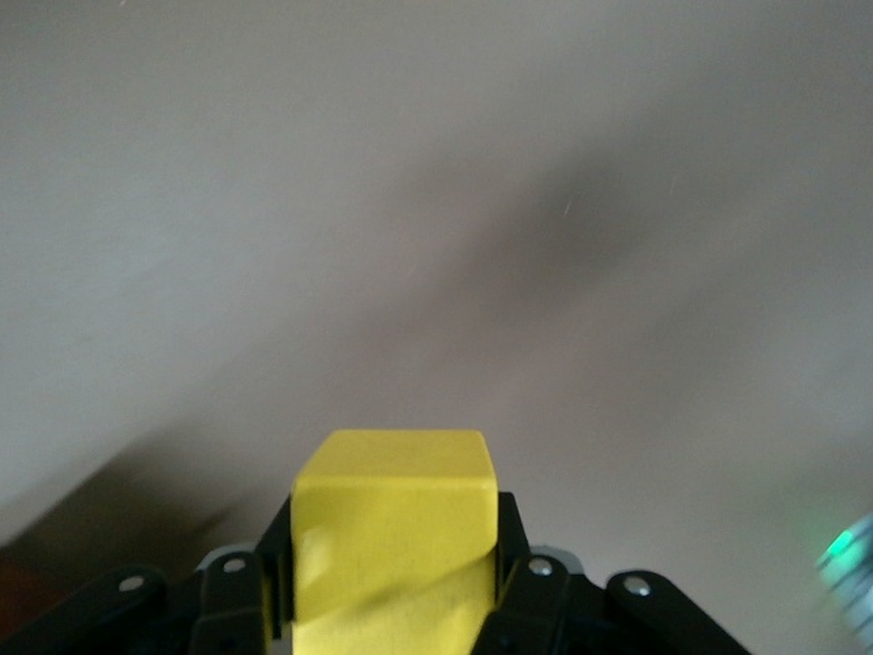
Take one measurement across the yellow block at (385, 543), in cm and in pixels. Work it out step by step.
Physical span ≈ 5.0 cm
Edges: (292, 543), (495, 543)
Apparent span = 495 - 292 = 203 px
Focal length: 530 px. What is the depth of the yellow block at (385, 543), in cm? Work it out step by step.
Distance from the camera = focal length × physical span / apparent span = 530 × 5.0 / 203 = 13.1 cm
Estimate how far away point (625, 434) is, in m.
0.482
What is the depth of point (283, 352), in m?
0.416
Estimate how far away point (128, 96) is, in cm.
35.3
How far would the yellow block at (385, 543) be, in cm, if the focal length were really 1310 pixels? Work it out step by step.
Distance from the camera = focal length × physical span / apparent span = 1310 × 5.0 / 203 = 32.3 cm
